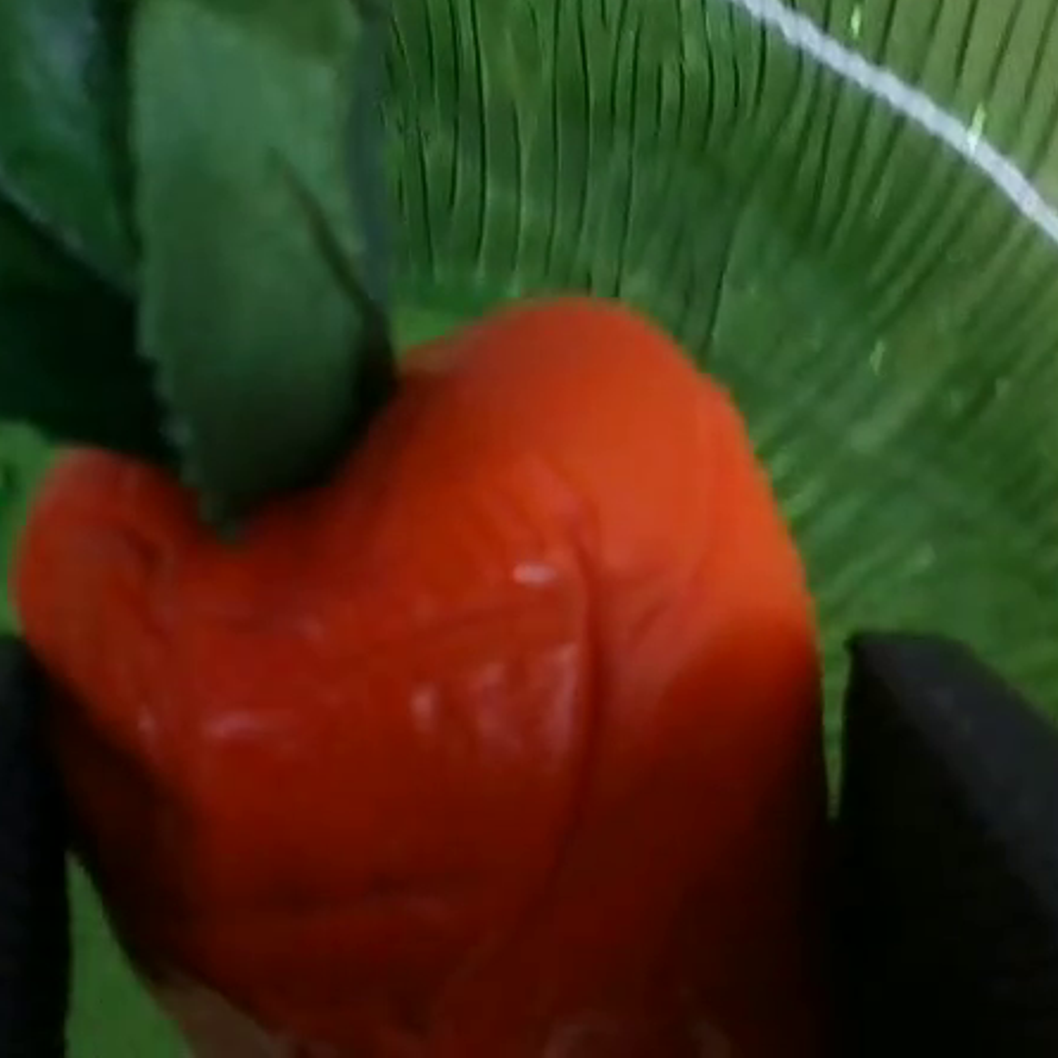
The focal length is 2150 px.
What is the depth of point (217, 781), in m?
0.094
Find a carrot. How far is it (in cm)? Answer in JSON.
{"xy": [441, 757], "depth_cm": 9.3}
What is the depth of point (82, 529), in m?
0.101
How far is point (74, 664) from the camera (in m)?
0.101
